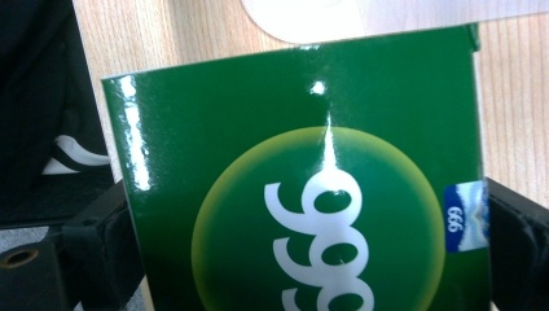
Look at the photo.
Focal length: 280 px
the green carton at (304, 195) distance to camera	5.9 centimeters
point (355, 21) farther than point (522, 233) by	7.3 centimeters
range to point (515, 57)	13.8 centimeters
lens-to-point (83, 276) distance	6.4 centimeters
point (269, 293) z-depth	6.1 centimeters
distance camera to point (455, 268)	6.1 centimeters
